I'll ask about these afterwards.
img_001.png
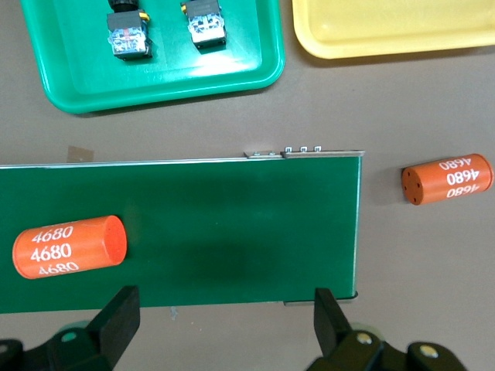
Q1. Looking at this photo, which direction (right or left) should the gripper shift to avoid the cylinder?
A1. right

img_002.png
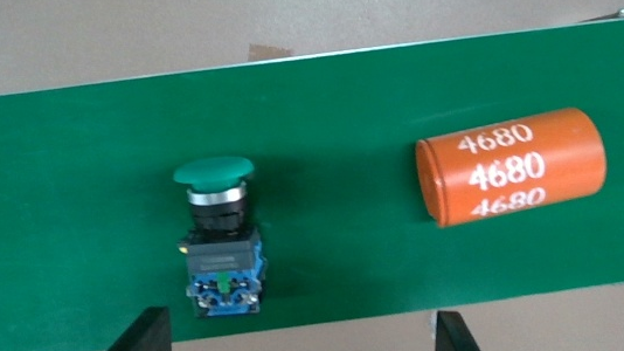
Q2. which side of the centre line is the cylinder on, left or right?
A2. right

